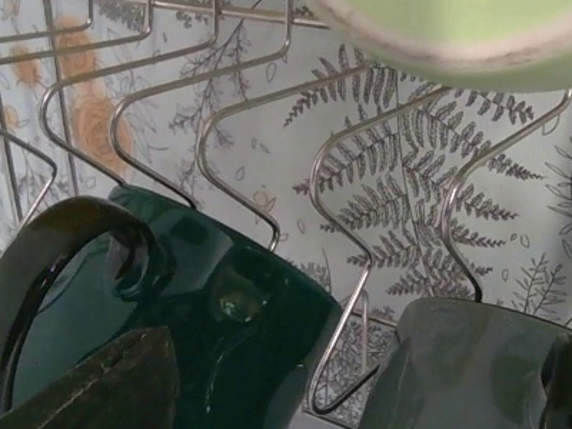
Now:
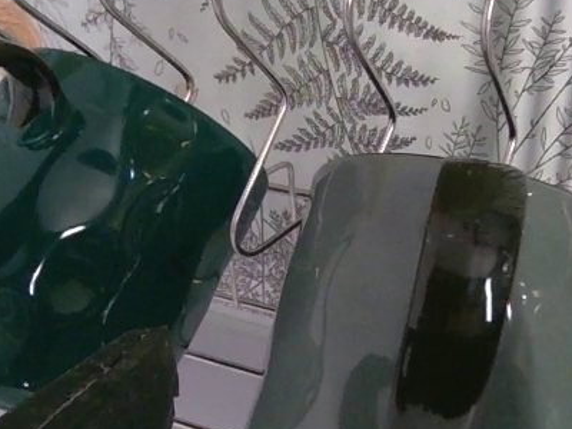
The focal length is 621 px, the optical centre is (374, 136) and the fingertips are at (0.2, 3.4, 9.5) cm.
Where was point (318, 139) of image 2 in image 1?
[392, 258]
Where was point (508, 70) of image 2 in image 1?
out of view
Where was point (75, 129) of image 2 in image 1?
[164, 280]
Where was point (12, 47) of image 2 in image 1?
[122, 213]
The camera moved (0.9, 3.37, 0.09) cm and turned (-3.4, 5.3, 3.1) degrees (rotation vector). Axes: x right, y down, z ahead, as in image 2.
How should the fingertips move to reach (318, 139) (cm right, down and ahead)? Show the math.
Same point in image 1: (392, 258)
Lens distortion: small
Corrected for the turn = (392, 258) rotated by (3.4, -5.3, -3.1) degrees = (340, 221)
Disparity in y = 221 - 139 = 82 px
Pixels from centre = 221 - 136 = 85 px
Depth = (focal length * move down - pixels from centre * move ahead) / disparity = (621 * 3.37 - 85 * 0.09) / 82 = (2092.77 - 7.65) / 82 = 2085.12 / 82 = 25.4 cm
Right of the camera = (x - centre x) * depth / focal length = (318 - 374) * 25.4 / 621 = -2.3 cm
Down from the camera = (y - centre y) * depth / focal length = (139 - 136) * 25.4 / 621 = 0.1 cm
Offset = (right, down, depth) - fingertips = (-2.3, 0.1, 25.4) - (0.2, 3.4, 9.5) = (-2.5, -3.3, 15.9) cm
If I closed now, would that point be between the fingertips? no
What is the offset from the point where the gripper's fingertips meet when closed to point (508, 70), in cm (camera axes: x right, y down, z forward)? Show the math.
Same point in image 1: out of view, so can't triangulate
Depth ≈ 21.7 cm
Right of the camera = (x - centre x) * depth / focal length = (508 - 374) * 21.7 / 621 = 4.7 cm
Down from the camera = (y - centre y) * depth / focal length = (70 - 136) * 21.7 / 621 = -2.3 cm
Offset = (right, down, depth) - fingertips = (4.7, -2.3, 21.7) - (0.2, 3.4, 9.5) = (4.5, -5.7, 12.2) cm
If I closed now, would that point be between the fingertips? no
